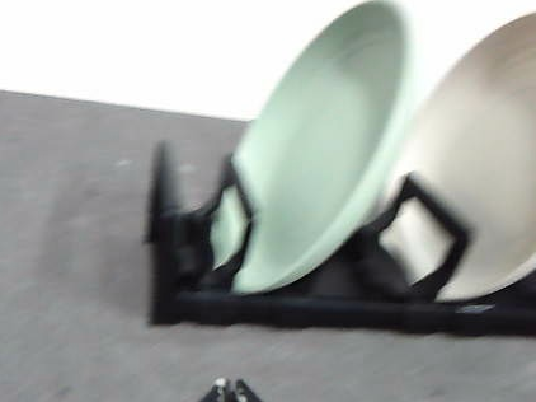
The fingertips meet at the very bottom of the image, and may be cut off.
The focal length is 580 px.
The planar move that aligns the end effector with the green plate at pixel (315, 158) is 60 millimeters right and 12 millimeters up.
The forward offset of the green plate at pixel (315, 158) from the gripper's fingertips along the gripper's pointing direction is 293 millimeters.
